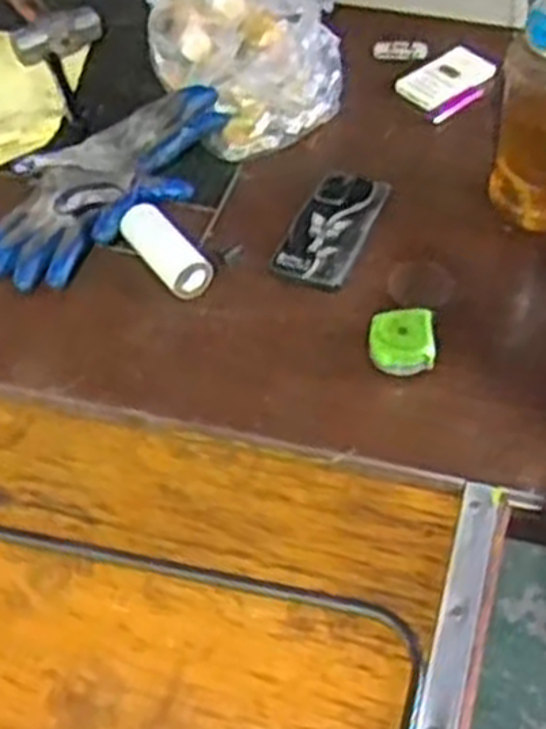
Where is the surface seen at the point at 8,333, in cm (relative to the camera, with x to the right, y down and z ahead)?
(-23.6, -2.8, 101.0)

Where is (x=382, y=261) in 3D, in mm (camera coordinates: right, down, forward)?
(103, -97, 1021)

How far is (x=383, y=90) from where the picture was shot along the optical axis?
1.205 m

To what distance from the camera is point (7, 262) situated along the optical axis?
1.047 metres

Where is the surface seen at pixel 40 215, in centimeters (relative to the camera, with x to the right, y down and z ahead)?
(-21.9, -14.2, 106.0)

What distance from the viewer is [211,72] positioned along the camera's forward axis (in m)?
1.184

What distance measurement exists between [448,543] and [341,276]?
300 millimetres

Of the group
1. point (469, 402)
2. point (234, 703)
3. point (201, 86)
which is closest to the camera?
point (234, 703)

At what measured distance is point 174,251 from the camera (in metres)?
1.030

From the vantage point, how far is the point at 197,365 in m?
0.973

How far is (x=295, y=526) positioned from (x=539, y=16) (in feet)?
1.537

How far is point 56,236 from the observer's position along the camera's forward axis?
1049 millimetres

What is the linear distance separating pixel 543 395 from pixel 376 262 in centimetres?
20.9

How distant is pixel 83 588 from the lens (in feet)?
2.699

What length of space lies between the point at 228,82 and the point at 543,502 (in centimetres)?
57.8

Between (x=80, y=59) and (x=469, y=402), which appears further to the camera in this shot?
(x=80, y=59)

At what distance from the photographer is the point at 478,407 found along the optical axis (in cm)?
91.1

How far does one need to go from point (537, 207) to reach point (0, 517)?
56.1 centimetres

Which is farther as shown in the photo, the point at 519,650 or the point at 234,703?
the point at 519,650

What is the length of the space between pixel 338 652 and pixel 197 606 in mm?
111

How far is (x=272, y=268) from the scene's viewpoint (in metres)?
1.055

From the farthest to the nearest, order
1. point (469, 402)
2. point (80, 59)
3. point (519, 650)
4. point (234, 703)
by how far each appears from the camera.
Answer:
1. point (519, 650)
2. point (80, 59)
3. point (469, 402)
4. point (234, 703)

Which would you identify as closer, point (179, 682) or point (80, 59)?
point (179, 682)
